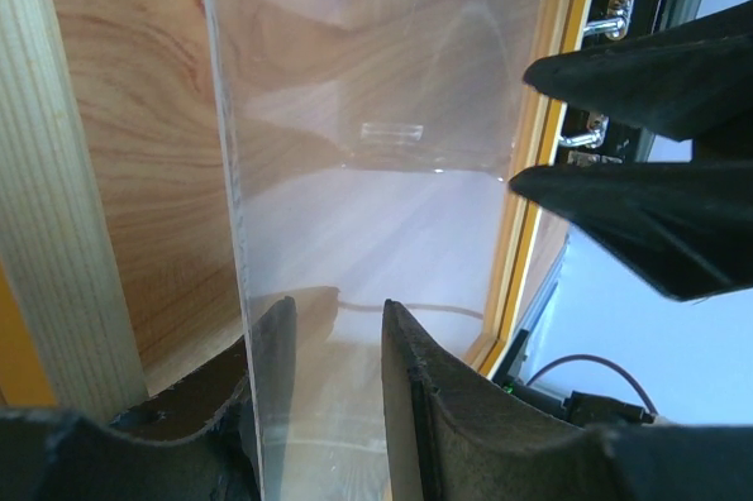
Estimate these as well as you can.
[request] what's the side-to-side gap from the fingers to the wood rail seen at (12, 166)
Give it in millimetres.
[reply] left 36 millimetres
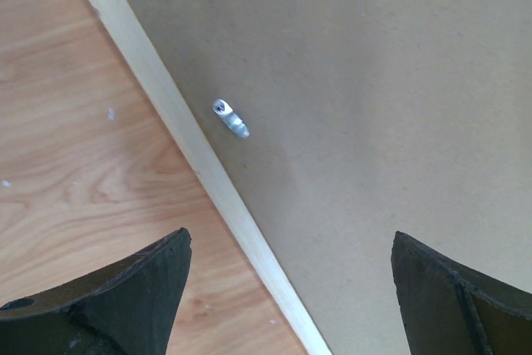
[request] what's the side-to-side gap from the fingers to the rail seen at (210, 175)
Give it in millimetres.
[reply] left 47 millimetres
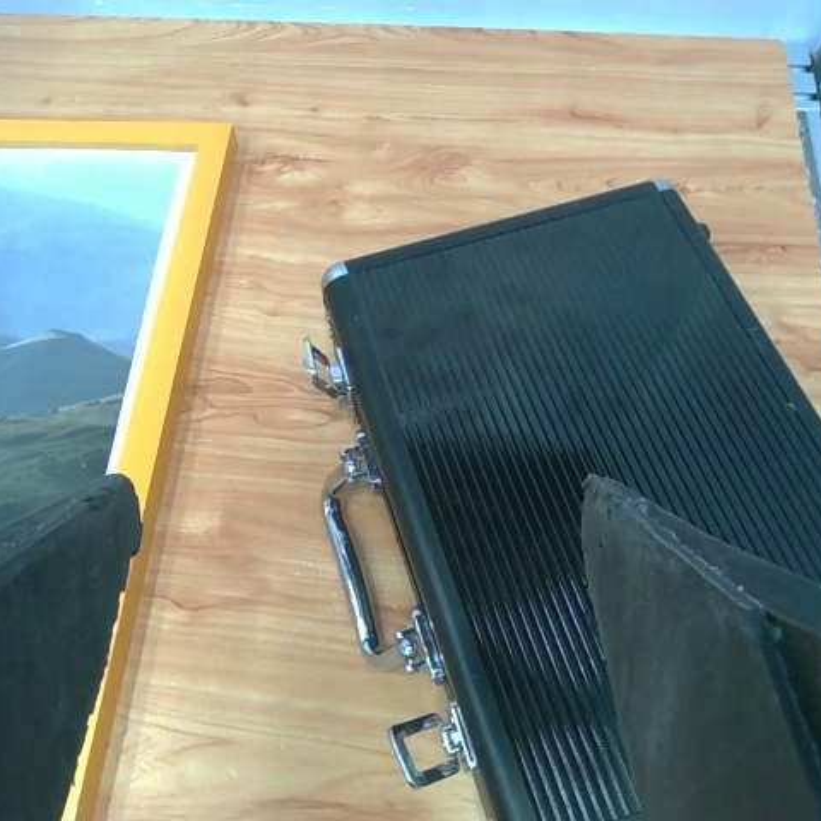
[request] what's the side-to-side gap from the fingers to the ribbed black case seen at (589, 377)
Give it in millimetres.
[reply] right 104 millimetres
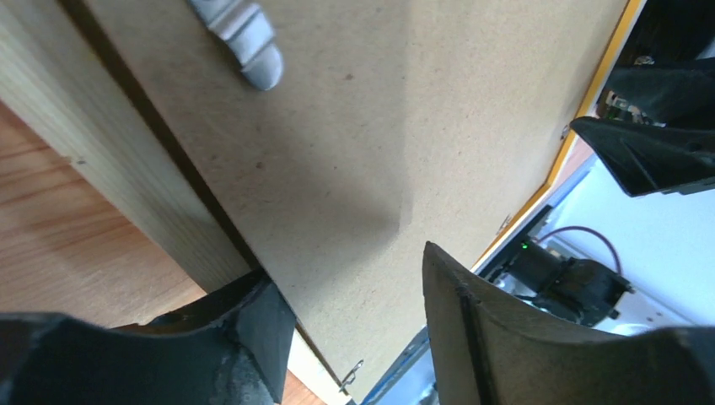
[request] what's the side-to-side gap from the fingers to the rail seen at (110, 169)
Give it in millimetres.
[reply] left 48 millimetres
